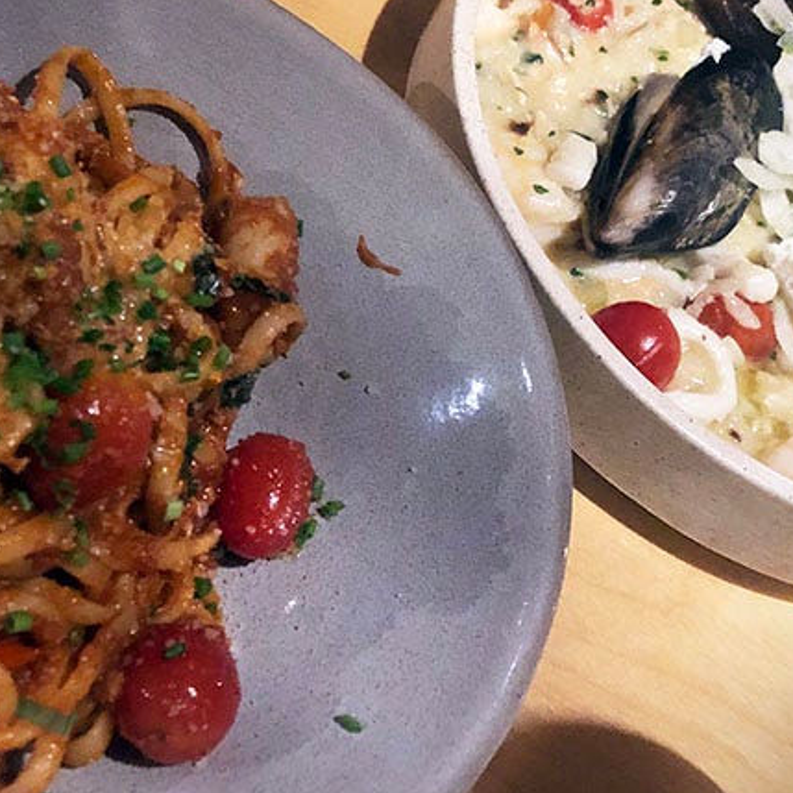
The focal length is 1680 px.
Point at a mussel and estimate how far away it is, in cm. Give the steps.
Location: (681, 159)
Edges: (601, 256), (762, 60)
Apparent size = √((762 − 601)² + (256 − 60)²) = 254 px
Real size ≈ 6.4 cm
Depth = focal length × real size / apparent size = 1680 × 6.4 / 254 = 42.3 cm
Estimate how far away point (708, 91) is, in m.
0.438
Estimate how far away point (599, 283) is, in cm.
41.9
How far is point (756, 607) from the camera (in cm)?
39.6
